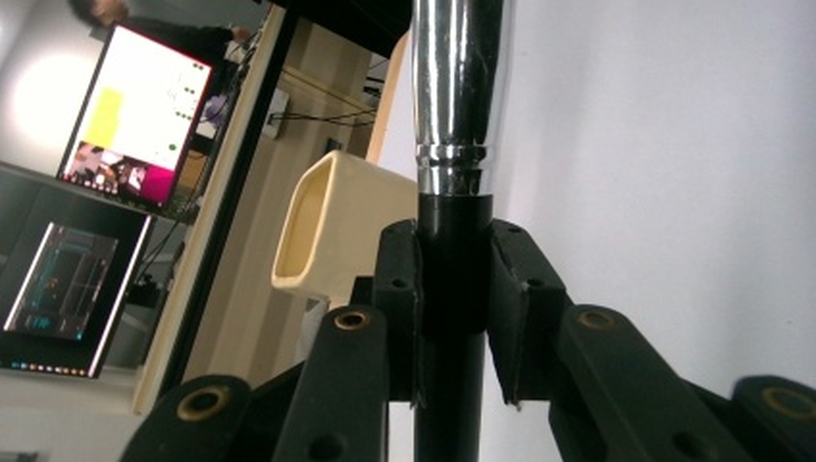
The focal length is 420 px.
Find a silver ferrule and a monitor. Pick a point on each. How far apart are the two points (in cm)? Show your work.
Silver ferrule: at (460, 102), depth: about 7.3 cm
Monitor: at (143, 104), depth: about 152.9 cm
Offset in the image plane: about 108.4 cm
Depth offset = 152.9 - 7.3 = 145.6 cm
Distance = sqrt(offset in the image plane^2 + depth offset^2) = sqrt(108.4^2 + 145.6^2) = 181.5 cm
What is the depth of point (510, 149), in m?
0.289
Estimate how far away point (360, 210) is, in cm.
23.5
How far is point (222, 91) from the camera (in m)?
1.778
